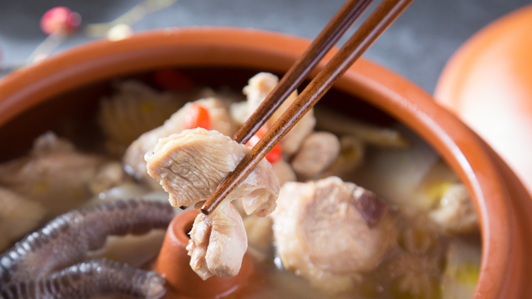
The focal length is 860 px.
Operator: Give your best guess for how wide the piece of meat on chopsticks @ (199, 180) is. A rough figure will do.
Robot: 3 cm
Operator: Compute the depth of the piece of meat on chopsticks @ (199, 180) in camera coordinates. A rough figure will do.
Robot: 24 cm
